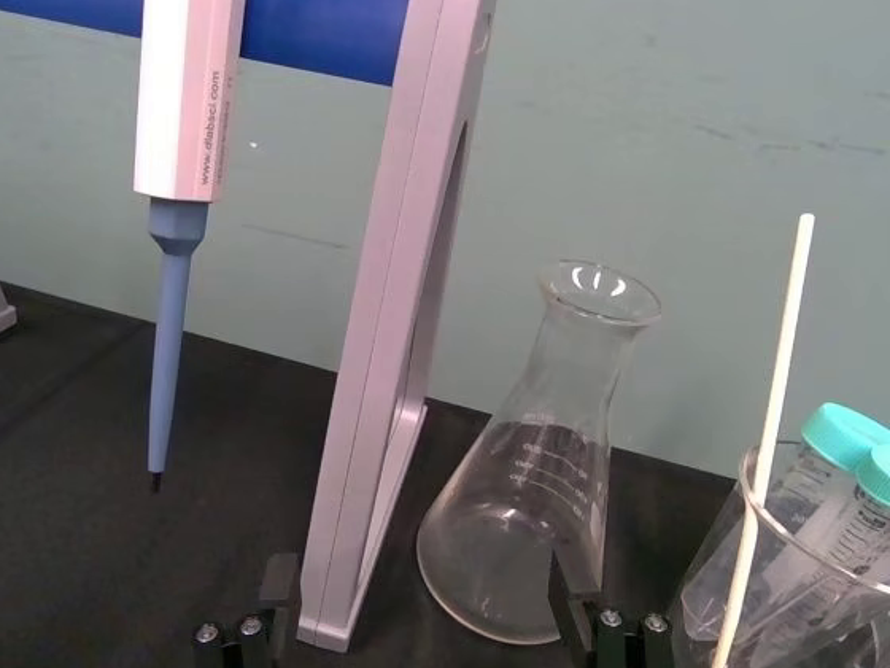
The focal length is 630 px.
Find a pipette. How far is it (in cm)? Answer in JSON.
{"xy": [193, 21], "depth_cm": 17.2}
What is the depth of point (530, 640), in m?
0.256
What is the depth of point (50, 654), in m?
0.233
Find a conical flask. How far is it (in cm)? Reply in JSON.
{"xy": [525, 495], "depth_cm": 22.8}
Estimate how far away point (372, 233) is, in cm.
20.0
